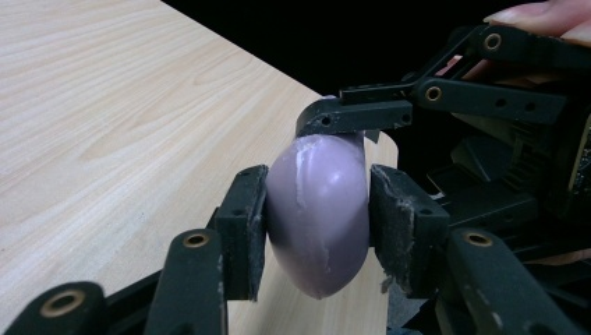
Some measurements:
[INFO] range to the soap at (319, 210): 79 millimetres
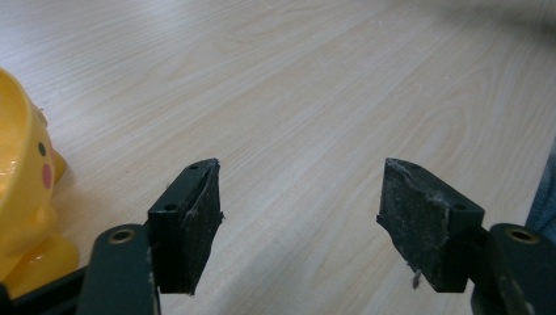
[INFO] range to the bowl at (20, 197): 95 millimetres
